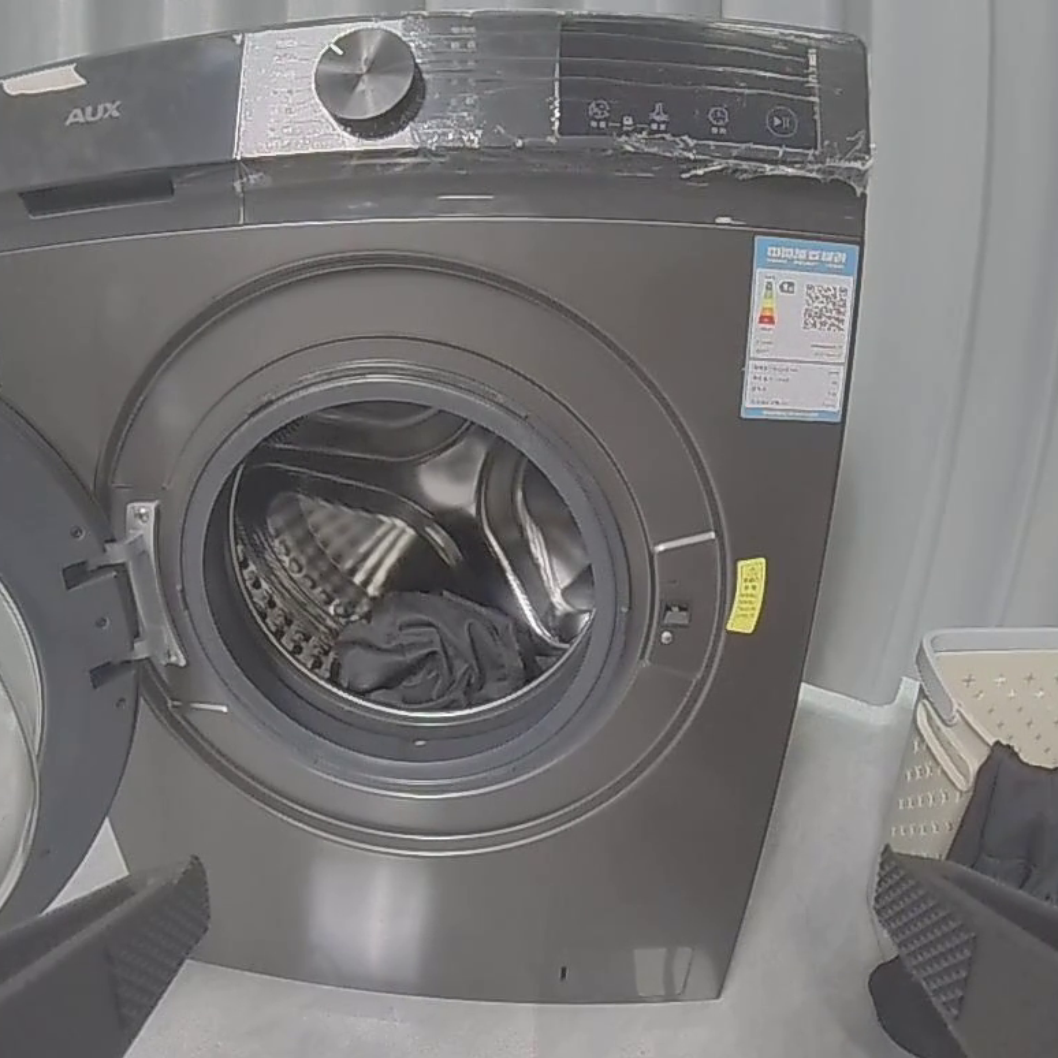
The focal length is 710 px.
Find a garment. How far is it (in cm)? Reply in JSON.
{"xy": [423, 648], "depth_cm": 63.4}
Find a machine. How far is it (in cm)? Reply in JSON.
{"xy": [368, 547], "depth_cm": 71.6}
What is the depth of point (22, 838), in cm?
34.2
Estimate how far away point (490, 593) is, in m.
0.780
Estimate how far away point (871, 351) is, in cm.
97.4
